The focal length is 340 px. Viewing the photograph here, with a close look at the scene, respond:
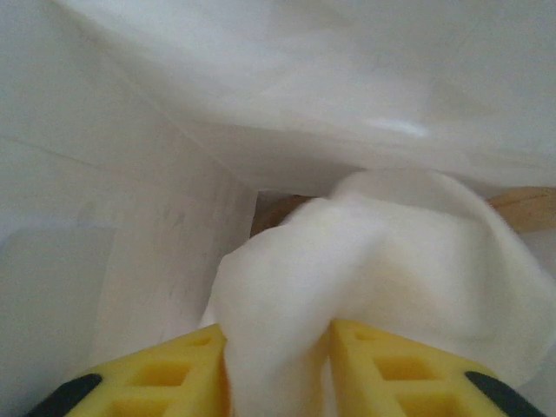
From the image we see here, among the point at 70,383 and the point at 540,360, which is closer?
the point at 70,383

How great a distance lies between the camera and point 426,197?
0.318 ft

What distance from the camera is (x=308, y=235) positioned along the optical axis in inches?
3.47

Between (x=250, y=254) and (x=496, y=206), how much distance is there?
0.240 feet

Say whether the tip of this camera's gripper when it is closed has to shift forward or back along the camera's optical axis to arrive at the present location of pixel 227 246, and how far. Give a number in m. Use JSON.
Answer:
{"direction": "forward", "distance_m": 0.086}

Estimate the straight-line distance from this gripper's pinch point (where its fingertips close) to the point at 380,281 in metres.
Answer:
0.03

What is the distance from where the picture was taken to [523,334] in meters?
0.09

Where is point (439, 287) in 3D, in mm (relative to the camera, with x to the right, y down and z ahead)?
(44, 21, 92)

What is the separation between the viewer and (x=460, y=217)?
9.6 centimetres

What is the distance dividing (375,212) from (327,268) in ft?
0.07

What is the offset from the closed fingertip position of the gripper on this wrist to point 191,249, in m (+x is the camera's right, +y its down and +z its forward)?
(-0.033, -0.021, 0.029)

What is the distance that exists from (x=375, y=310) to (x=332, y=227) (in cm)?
2.8

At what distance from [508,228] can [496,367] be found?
0.04 m

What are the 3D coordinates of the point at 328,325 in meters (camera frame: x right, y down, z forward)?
(0.013, 0.030, 0.088)

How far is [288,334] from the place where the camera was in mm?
77

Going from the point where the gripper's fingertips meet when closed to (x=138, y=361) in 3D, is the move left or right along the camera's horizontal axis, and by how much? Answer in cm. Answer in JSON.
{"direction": "left", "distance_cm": 3.0}

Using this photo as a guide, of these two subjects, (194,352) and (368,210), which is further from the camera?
(368,210)

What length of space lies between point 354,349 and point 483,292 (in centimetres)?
4.9

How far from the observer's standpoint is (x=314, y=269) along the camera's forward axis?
0.276ft

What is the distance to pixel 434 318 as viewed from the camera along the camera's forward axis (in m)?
0.09

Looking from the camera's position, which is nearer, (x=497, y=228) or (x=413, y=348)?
(x=413, y=348)

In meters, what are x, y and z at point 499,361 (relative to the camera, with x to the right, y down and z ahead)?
(0.063, 0.044, 0.096)

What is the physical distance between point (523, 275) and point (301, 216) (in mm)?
62

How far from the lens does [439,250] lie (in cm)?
9.4

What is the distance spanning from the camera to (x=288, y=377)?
0.247 ft
